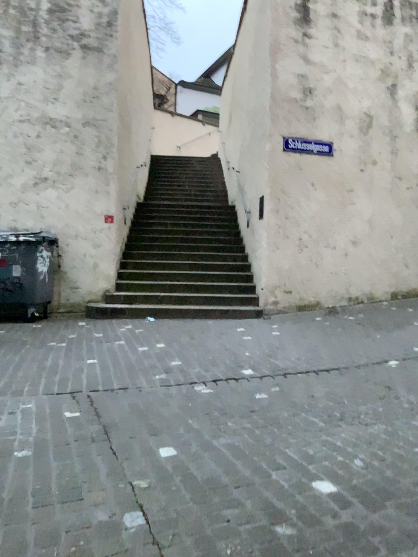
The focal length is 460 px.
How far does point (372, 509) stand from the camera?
6.40 feet

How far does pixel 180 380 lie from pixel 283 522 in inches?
92.6

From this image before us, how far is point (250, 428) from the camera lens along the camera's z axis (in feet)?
9.55

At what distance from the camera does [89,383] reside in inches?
155

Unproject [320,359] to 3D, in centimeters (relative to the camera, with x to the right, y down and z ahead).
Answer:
(120, 93, 496)

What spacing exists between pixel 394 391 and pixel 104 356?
284 cm

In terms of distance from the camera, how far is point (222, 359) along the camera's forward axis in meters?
4.96

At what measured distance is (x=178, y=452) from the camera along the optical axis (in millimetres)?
2492

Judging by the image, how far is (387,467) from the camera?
2340 mm

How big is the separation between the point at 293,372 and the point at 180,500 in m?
2.68

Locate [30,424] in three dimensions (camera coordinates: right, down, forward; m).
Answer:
(-1.12, 0.96, 2.92)

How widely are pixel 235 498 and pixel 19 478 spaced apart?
3.29 ft

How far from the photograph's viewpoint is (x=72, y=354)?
16.2ft

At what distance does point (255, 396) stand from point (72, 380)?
62.1 inches

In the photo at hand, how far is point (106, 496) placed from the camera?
200 cm

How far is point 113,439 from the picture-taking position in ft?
8.75

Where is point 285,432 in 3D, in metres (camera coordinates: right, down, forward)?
(0.47, 0.98, 2.83)
